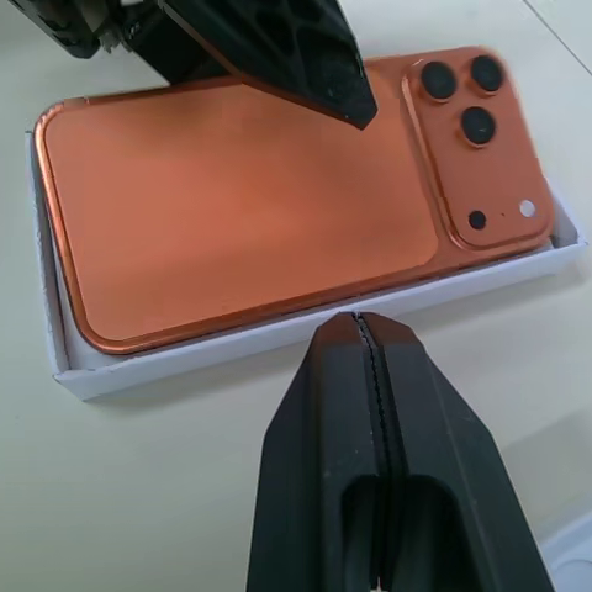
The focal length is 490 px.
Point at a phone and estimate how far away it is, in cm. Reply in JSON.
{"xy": [149, 190], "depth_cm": 13.5}
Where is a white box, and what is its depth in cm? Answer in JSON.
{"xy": [91, 373], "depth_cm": 13.1}
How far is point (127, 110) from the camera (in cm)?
13.7
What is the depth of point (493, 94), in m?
0.169
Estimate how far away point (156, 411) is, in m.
0.145
